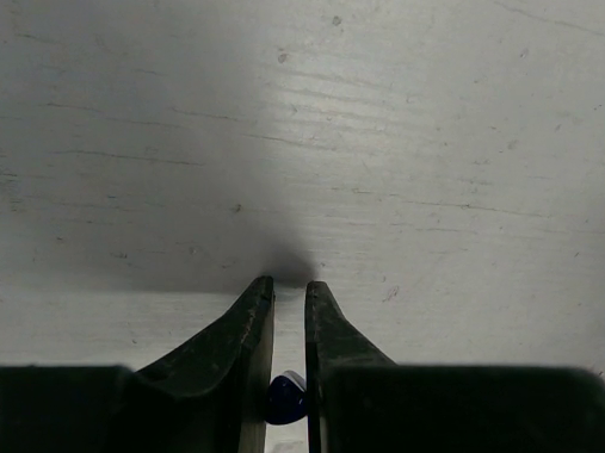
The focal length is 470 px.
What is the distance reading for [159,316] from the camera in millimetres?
148

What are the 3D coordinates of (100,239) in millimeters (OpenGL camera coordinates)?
(-54, -3, -125)

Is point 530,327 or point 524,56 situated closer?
point 524,56

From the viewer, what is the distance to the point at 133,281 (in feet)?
0.45

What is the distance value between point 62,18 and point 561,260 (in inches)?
7.06

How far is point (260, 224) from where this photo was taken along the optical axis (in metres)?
0.13

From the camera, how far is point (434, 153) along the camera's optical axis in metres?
0.13

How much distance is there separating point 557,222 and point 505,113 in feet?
0.19

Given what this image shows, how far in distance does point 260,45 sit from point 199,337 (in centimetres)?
6.4

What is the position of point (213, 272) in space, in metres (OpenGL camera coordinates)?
(-0.027, -0.014, -0.142)

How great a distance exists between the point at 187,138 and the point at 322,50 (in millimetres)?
38

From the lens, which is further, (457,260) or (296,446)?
(296,446)

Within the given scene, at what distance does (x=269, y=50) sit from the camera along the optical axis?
0.341 feet

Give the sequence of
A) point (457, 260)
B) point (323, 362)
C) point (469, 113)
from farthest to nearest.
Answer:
1. point (457, 260)
2. point (469, 113)
3. point (323, 362)

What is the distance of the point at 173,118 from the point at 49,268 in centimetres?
5.6

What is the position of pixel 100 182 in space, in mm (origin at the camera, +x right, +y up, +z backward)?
(-49, 11, -114)

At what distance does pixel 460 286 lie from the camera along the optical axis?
0.17 metres

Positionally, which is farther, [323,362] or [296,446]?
[296,446]

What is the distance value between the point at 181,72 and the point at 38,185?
0.145ft

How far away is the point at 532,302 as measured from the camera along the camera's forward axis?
7.61 inches

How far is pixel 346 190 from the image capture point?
133 mm

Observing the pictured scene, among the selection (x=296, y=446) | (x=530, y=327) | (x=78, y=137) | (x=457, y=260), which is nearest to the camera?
(x=78, y=137)

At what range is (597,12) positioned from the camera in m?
0.12
